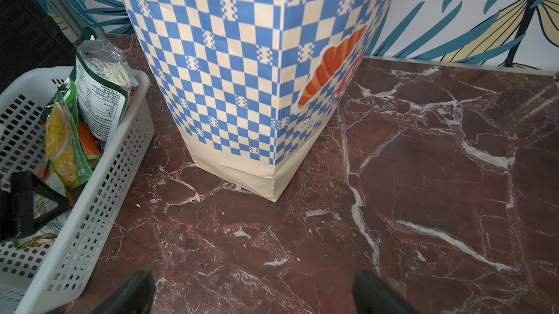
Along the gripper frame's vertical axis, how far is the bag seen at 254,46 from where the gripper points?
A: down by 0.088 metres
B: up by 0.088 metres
B
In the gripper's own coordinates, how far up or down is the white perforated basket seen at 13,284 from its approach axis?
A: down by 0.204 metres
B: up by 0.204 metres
A
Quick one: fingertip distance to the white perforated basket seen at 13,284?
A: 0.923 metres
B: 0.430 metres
B
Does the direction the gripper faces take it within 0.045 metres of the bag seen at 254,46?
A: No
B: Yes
A
